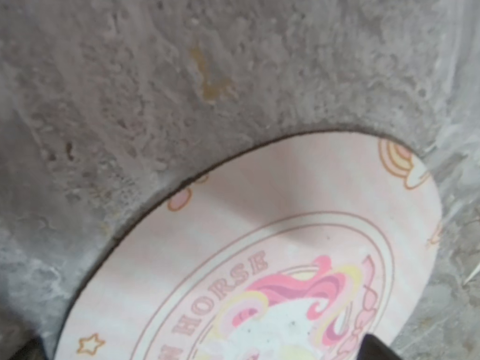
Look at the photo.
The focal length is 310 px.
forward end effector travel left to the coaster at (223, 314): 1.9 cm
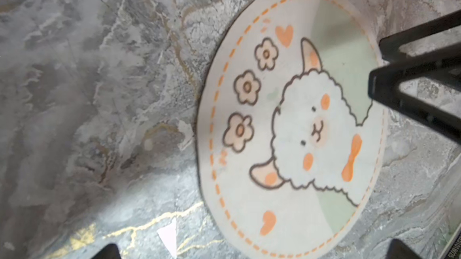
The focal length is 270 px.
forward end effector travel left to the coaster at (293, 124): 8.6 cm
